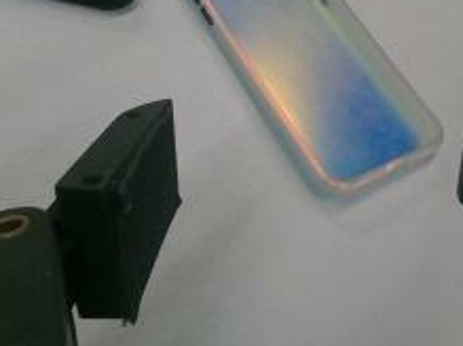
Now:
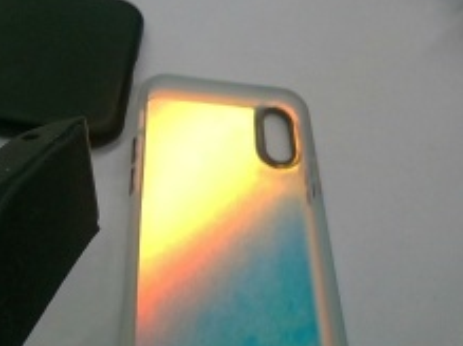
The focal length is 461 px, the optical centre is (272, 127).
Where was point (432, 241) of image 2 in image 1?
[423, 109]
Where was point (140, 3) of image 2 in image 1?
out of view
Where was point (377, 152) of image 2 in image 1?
[372, 36]
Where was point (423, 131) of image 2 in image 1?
[417, 24]
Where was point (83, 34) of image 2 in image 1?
out of view
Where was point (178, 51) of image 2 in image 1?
out of view
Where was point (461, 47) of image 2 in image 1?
out of view
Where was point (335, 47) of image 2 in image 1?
out of view
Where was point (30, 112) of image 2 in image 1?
out of view
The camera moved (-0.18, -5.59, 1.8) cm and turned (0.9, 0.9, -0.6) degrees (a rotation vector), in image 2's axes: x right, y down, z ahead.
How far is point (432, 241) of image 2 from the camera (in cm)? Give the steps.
In image 1: (423, 109)
Lens distortion: small
Without the rotation = (423, 109) rotated by (-0.9, -0.9, 0.6) degrees = (415, 118)
Shift in y = 118 - 241 = -123 px
Pixels from centre = 118 - 127 = -9 px
Depth = (focal length * move down - pixels from centre * move ahead) / shift = (461 * (-5.59) - (-9) * 1.8) / (-123) = (-2576.99 - (-16.2)) / (-123) = -2560.79 / (-123) = 20.8 cm
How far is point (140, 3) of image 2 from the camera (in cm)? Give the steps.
In image 1: out of view, so can't triangulate
Depth ≈ 22.6 cm
